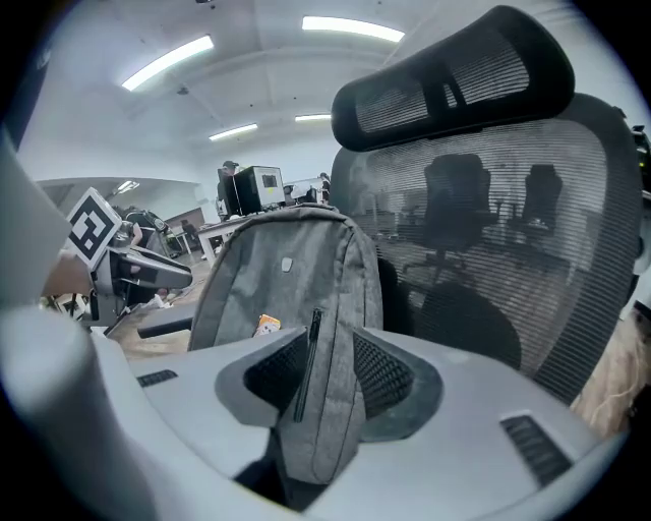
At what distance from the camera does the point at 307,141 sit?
4276mm

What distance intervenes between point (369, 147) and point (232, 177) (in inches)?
68.63

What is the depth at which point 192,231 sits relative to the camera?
158.31 inches

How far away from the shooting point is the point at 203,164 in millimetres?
3615

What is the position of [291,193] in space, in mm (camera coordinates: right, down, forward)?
(-780, -1283, 3020)

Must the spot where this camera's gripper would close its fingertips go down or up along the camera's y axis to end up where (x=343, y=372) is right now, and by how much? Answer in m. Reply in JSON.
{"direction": "down", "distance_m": 0.089}

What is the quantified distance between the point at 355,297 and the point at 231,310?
0.218 metres

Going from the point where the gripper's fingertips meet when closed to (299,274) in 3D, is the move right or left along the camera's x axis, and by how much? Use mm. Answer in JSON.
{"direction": "left", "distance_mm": 39}

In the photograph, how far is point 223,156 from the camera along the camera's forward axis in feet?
12.195

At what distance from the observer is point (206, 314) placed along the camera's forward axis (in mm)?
222

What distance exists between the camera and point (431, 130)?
157mm

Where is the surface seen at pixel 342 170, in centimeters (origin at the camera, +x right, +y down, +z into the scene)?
(3.1, -19.4, 32.4)

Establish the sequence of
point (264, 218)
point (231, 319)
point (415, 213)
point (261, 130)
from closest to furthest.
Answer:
point (415, 213), point (231, 319), point (264, 218), point (261, 130)

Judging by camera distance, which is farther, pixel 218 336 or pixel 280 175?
pixel 280 175

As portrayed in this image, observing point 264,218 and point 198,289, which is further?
point 198,289

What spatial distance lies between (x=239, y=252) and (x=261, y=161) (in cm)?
521.1

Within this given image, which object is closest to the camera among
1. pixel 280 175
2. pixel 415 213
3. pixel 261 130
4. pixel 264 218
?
pixel 415 213

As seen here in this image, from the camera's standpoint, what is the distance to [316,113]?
3331 millimetres

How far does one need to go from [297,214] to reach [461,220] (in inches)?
9.19

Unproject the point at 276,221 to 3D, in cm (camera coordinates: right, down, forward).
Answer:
(-9.8, -6.3, 27.3)

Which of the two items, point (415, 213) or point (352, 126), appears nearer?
point (415, 213)

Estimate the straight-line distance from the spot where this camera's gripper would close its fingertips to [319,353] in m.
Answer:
0.115

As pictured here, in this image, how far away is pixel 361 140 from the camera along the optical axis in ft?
0.790

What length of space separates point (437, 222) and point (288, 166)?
17.507ft

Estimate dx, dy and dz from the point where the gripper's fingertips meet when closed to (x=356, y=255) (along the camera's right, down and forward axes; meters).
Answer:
(0.041, -0.052, 0.081)

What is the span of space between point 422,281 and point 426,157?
171 millimetres

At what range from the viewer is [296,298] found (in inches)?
9.09
